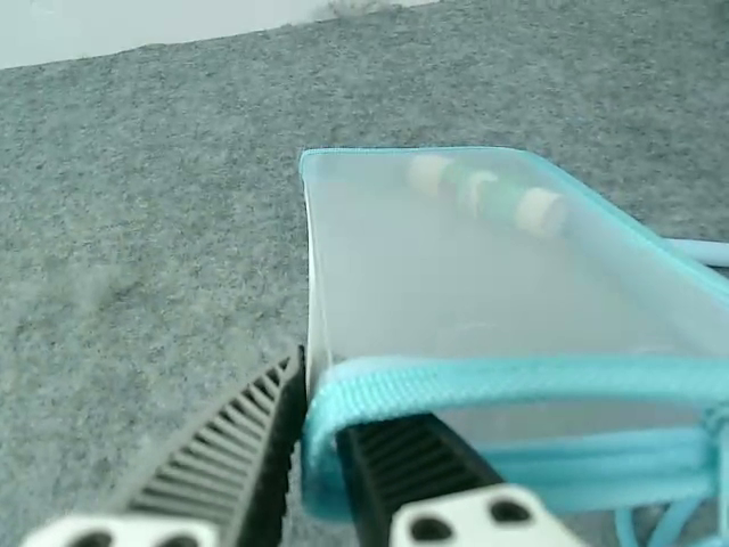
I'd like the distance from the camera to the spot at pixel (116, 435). 21 cm
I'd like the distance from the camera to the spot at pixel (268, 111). 33 cm
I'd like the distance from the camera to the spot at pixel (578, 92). 32 cm
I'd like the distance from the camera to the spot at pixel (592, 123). 31 cm
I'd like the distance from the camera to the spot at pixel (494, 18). 38 cm
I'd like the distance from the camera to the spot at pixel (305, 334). 23 cm
